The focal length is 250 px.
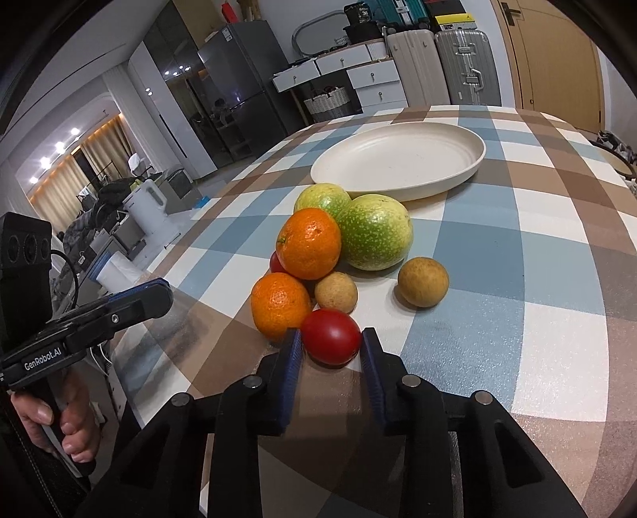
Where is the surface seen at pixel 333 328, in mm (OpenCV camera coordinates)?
(2, 25, 116)

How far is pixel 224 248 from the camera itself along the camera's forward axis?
0.274 metres

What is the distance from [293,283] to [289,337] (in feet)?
0.108

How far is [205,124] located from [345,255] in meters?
2.994

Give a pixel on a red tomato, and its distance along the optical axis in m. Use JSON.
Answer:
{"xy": [331, 339], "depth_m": 0.114}

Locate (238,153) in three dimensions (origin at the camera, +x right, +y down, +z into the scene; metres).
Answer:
(-1.036, -1.397, 2.387)

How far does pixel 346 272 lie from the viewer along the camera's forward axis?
175 mm

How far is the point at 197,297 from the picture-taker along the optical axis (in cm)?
22.8

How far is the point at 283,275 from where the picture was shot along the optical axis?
0.137 m

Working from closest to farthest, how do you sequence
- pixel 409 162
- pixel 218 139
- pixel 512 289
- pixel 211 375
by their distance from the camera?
pixel 512 289 → pixel 211 375 → pixel 409 162 → pixel 218 139

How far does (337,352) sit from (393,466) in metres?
0.064

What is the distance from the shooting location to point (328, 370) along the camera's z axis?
130 millimetres

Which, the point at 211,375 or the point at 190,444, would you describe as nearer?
the point at 190,444

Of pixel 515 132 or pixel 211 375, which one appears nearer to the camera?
pixel 211 375

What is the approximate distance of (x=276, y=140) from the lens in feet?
6.498

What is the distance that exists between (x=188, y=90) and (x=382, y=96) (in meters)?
2.115

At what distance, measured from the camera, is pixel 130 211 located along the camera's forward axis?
0.813 meters

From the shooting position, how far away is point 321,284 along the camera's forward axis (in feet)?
0.465

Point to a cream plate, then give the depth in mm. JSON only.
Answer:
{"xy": [438, 185], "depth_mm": 171}
